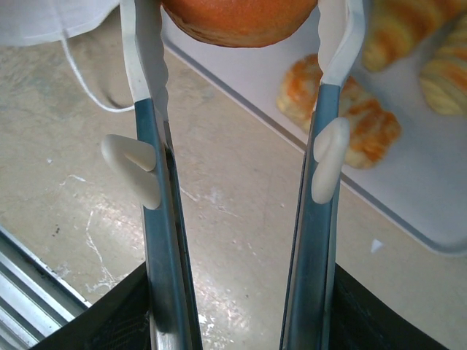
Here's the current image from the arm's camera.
Question: If this photo were rotated a quarter turn anticlockwise, which part would the golden croissant at (x=443, y=76) end up in, bottom or top?
Answer: top

Question: Which way does the golden croissant at (x=443, y=76) slide in the picture if it's pulled away from the round bun at (x=229, y=23), left or right?
Answer: right

Question: With +z pointing forward from the camera, does the golden croissant at (x=443, y=76) have the lesser z coordinate compared with the round bun at (x=229, y=23)?
Answer: no

Question: Would the camera flash's light be stronger by the time it reached the round bun at (x=229, y=23) than at the golden croissant at (x=443, y=76)?
Answer: yes

